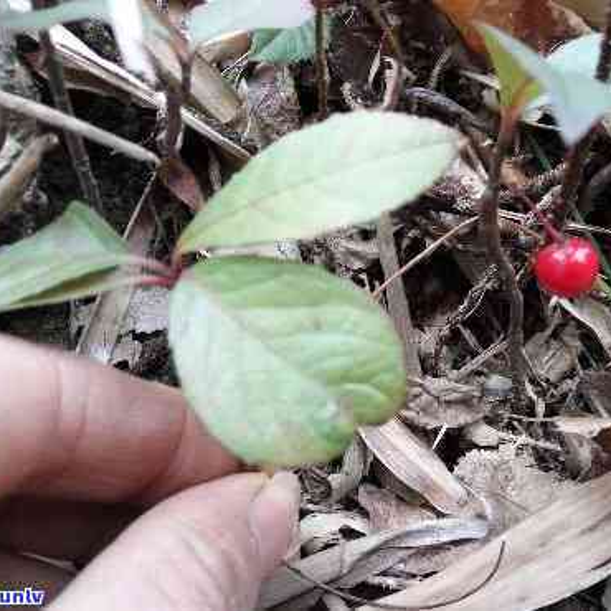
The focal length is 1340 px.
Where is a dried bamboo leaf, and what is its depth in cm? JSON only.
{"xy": [416, 466], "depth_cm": 22.3}
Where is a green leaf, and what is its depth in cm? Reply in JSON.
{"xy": [326, 180], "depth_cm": 16.0}
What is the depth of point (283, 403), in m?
0.157
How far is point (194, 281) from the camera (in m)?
0.164
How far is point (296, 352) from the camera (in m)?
0.159
